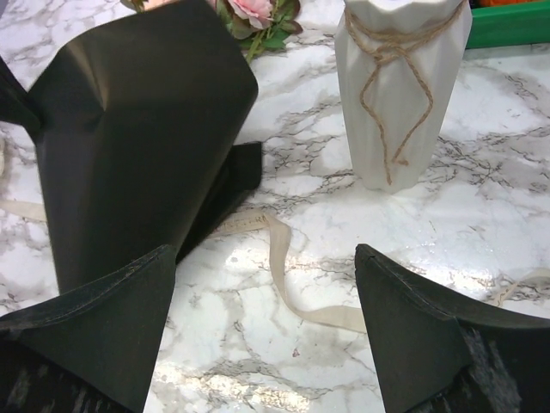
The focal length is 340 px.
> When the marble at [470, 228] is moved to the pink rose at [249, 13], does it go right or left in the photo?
left
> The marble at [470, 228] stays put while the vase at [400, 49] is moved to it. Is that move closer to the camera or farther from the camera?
farther
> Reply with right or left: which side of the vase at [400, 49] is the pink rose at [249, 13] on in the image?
left
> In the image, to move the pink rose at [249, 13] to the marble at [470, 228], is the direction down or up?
down
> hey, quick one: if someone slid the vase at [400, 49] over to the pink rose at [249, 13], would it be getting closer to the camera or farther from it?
farther
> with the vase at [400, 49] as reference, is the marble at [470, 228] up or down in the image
down
